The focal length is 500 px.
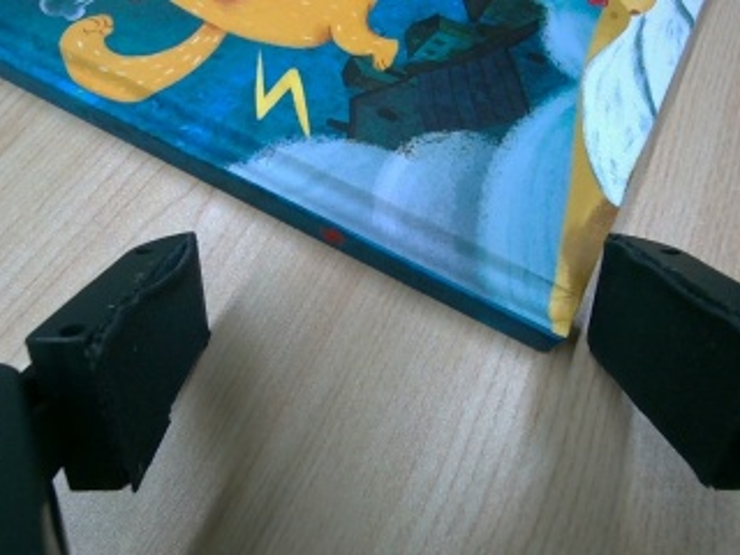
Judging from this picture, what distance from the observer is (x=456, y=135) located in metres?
0.117

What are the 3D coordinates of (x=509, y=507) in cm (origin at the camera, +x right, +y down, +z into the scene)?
(2.5, 4.1, 8.9)

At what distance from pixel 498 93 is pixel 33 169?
11.3 cm

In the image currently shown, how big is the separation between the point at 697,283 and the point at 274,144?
0.086m

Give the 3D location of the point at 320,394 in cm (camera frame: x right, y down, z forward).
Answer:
(-1.0, 2.2, 9.6)

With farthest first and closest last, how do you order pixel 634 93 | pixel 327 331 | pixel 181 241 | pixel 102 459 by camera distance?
1. pixel 634 93
2. pixel 327 331
3. pixel 181 241
4. pixel 102 459

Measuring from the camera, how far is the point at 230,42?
127mm

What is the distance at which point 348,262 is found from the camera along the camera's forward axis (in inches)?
4.26

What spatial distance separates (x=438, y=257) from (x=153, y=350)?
5.7cm

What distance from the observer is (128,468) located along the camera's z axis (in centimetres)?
6.3

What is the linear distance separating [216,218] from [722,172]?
12.0 centimetres

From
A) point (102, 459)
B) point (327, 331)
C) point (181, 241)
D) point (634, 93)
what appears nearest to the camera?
point (102, 459)

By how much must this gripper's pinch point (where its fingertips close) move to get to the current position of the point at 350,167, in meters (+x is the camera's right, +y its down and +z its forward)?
(-0.013, -0.027, 0.000)

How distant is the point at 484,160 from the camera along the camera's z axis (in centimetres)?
11.5

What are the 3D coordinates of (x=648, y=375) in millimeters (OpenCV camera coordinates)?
(43, 15, 77)

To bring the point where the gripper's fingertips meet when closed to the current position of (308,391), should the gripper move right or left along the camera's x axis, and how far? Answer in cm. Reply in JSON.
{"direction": "left", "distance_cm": 2.0}

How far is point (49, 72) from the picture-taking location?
0.398ft

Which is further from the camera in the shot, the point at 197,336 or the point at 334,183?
the point at 334,183

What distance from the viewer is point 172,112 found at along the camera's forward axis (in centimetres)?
11.7

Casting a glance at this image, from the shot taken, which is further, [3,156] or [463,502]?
[3,156]

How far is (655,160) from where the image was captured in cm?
12.2

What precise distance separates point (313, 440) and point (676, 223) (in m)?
0.093

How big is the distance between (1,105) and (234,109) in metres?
0.061

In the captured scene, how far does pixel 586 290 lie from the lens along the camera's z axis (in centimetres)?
10.4

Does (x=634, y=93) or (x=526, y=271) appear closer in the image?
(x=526, y=271)

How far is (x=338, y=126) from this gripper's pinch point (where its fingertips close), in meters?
0.041

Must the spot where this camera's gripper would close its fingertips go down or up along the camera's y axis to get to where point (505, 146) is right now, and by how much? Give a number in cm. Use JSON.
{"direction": "up", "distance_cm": 3.2}
